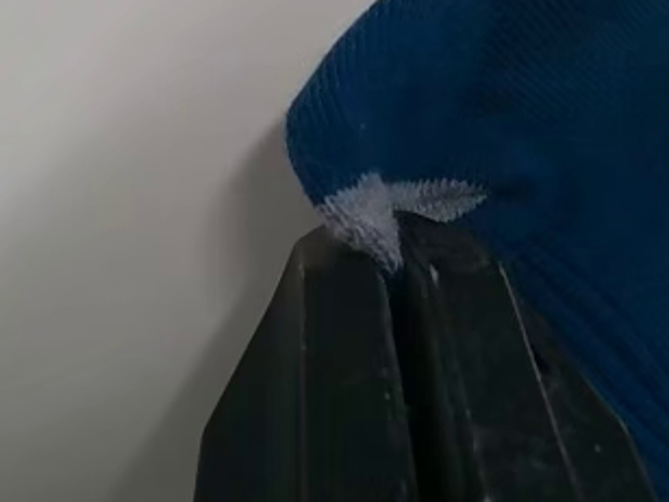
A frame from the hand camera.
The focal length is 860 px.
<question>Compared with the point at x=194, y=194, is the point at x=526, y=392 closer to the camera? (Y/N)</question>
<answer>Y</answer>
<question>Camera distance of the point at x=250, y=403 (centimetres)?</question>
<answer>6.7 centimeters</answer>
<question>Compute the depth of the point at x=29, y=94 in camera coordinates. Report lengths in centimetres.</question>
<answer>11.0 centimeters</answer>
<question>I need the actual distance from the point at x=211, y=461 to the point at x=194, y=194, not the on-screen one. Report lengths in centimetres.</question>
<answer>4.6 centimeters</answer>
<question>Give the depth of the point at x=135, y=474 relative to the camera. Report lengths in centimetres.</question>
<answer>8.9 centimeters</answer>
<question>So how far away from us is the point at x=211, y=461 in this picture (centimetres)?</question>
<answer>6.4 centimeters</answer>
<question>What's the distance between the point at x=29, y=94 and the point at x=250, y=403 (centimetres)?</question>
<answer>6.3 centimeters</answer>
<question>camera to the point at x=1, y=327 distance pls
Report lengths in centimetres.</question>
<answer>9.4 centimeters</answer>
